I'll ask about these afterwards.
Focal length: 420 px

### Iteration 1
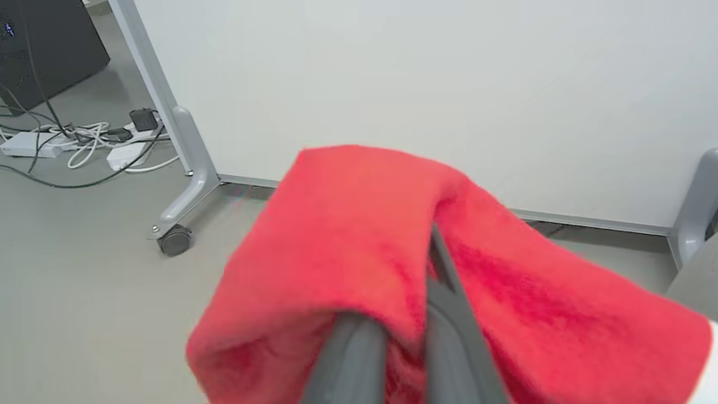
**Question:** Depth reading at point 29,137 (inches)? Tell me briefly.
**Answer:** 55.5 in or so.

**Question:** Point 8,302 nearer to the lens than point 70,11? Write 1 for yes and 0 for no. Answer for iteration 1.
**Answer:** 1


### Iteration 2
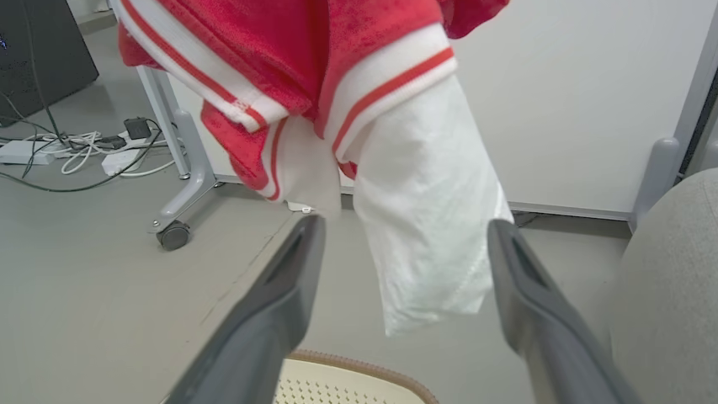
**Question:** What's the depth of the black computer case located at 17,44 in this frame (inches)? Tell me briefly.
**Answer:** Somewhere near 63.4 in.


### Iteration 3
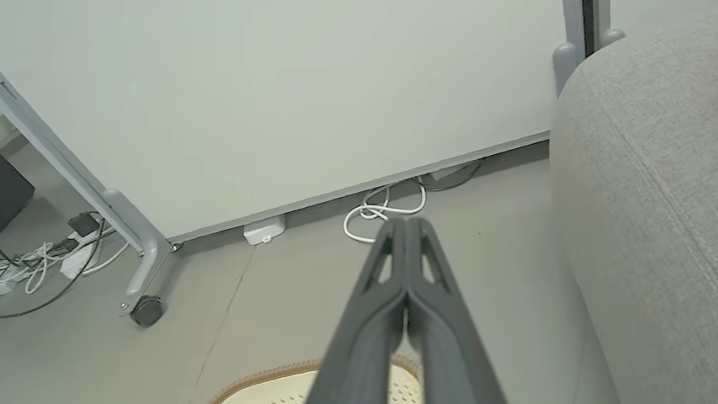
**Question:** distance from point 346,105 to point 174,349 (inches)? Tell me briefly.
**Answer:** Just about 22.9 in.

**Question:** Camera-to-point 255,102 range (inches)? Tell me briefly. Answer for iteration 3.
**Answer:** It's roughly 30.8 in from the lens.

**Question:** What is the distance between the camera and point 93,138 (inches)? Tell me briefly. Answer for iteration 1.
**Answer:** 52.4 in.

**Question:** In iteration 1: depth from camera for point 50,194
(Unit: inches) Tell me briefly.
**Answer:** 45.5 in from the camera.

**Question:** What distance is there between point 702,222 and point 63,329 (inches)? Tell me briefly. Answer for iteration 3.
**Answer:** The distance is about 50.1 in.

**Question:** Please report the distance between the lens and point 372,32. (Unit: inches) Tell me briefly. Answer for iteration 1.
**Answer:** Around 24.7 in.

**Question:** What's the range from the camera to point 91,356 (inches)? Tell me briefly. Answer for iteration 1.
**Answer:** Maybe 28.4 in.

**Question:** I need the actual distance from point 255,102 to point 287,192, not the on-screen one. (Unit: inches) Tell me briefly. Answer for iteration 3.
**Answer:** Approximately 8.2 in.

